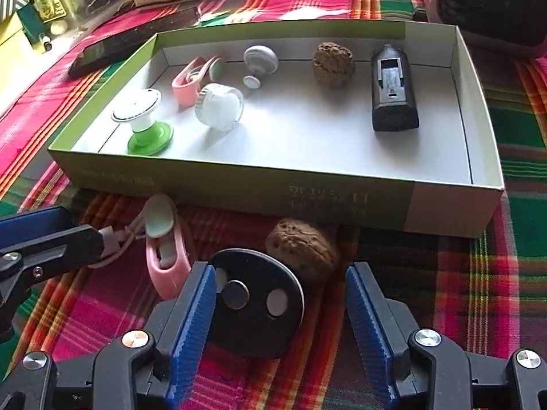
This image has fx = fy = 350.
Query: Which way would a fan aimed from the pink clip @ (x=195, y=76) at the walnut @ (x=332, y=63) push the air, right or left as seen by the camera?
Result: Right.
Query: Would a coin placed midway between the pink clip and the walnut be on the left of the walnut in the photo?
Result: Yes.
